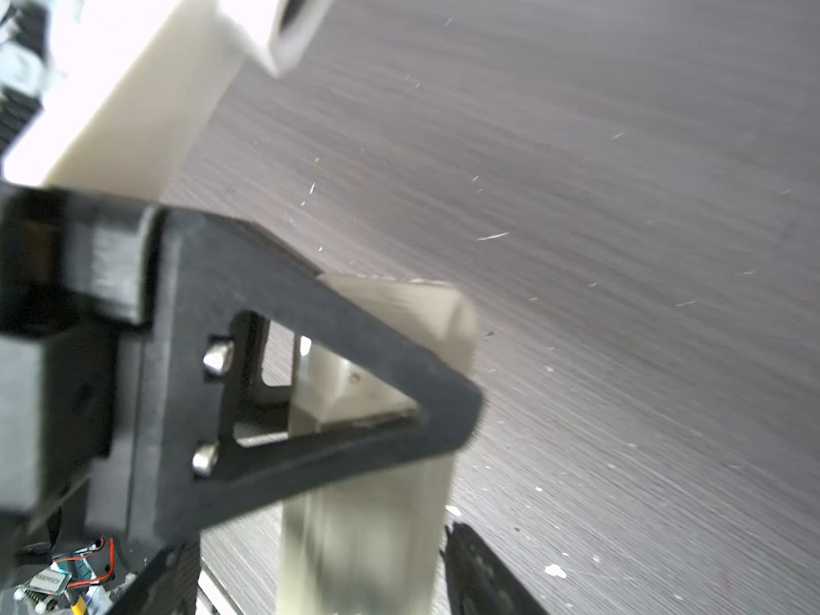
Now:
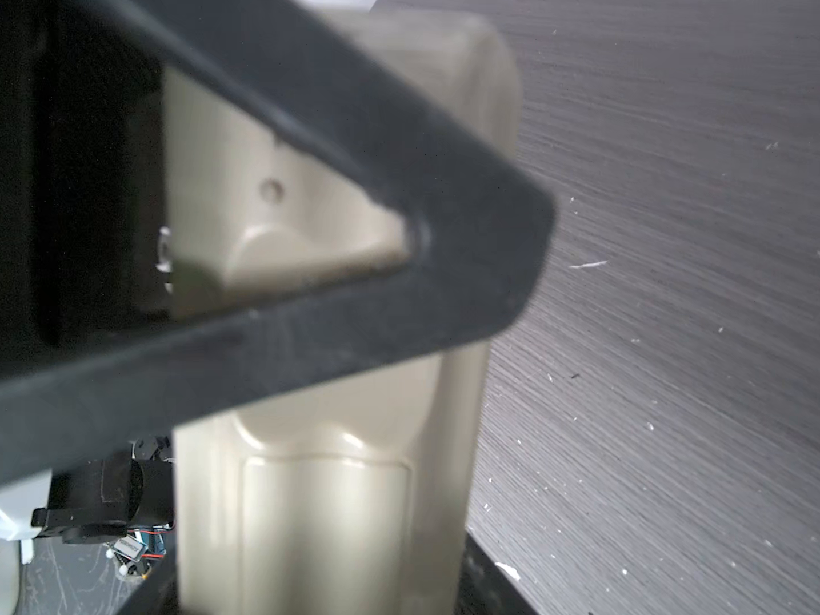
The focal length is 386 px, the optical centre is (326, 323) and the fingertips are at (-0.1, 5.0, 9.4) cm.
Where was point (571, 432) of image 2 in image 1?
[490, 382]
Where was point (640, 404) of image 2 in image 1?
[540, 352]
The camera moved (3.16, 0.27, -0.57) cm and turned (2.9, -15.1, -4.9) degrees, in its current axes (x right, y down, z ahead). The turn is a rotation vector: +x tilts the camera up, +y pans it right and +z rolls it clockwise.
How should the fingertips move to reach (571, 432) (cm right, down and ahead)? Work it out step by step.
In image 1: (490, 382)
Lens distortion: small
Without the rotation = (490, 382) rotated by (-2.9, 15.1, 4.9) degrees = (623, 435)
Parallax in x = 623 - 571 = 52 px
Pixels from centre = 623 - 326 = 297 px
Depth = (focal length * move right - pixels from centre * move ahead) / parallax = (386 * 3.16 - 297 * (-0.57)) / 52 = (1219.76 - (-169.29)) / 52 = 1389.05 / 52 = 26.7 cm
Right of the camera ~ 17.0 cm
Down from the camera ~ 7.0 cm
From the fingertips = (right, down, depth) - fingertips = (17.0, 7.0, 26.7) - (-0.1, 5.0, 9.4) = (17.1, 2.0, 17.3) cm
Is that point where the fingertips would close? no
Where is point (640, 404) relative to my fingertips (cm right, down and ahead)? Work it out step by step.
In image 1: (540, 352)
Lens distortion: small
Without the rotation = (540, 352) rotated by (-2.9, 15.1, 4.9) degrees = (697, 408)
Parallax in x = 697 - 640 = 57 px
Pixels from centre = 697 - 326 = 371 px
Depth = (focal length * move right - pixels from centre * move ahead) / parallax = (386 * 3.16 - 371 * (-0.57)) / 57 = (1219.76 - (-211.47)) / 57 = 1431.23 / 57 = 25.1 cm
Right of the camera ~ 20.5 cm
Down from the camera ~ 4.9 cm
From the fingertips = (right, down, depth) - fingertips = (20.5, 4.9, 25.1) - (-0.1, 5.0, 9.4) = (20.6, -0.1, 15.7) cm
Is that point where the fingertips would close? no
